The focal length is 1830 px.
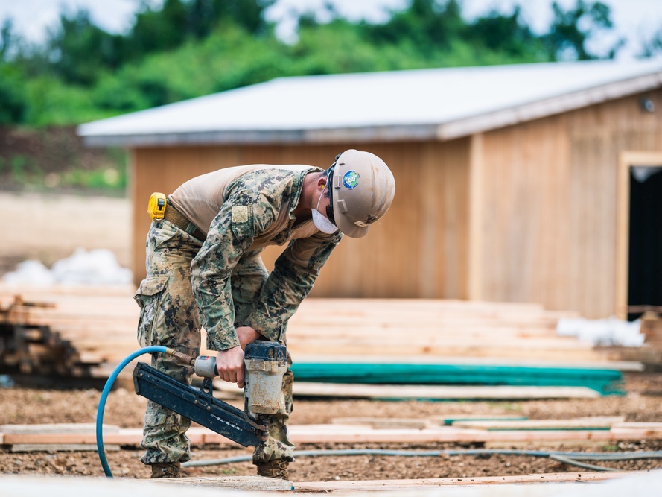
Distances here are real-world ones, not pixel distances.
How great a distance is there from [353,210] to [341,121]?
635 inches

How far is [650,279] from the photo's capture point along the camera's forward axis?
98.6 ft

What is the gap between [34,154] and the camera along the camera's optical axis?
64.6 m

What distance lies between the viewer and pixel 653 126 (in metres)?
26.6

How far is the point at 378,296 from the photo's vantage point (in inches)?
996

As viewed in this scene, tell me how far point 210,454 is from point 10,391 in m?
5.40

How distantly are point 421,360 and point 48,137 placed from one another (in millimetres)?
49527

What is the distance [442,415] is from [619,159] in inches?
446

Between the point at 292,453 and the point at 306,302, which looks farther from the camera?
the point at 306,302

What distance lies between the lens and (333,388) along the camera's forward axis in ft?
56.0

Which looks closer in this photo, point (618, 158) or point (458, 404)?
point (458, 404)

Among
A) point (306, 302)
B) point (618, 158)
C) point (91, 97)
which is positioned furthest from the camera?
point (91, 97)

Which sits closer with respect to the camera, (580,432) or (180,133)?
(580,432)

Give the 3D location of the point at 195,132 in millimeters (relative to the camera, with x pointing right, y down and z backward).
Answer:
(-1961, -1681, -26528)

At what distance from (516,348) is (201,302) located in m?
10.3

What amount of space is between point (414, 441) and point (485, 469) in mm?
1286

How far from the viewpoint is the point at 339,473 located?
11.7 metres

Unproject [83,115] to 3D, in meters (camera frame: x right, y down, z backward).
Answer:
(-9.65, -5.16, -71.37)

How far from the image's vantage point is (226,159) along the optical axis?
2714cm

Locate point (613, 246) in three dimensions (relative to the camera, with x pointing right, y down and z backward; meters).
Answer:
(4.04, -0.03, -26.21)

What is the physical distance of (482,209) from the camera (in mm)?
24550

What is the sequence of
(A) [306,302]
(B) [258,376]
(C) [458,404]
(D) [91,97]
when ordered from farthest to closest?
1. (D) [91,97]
2. (A) [306,302]
3. (C) [458,404]
4. (B) [258,376]

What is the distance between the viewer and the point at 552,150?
2562 centimetres
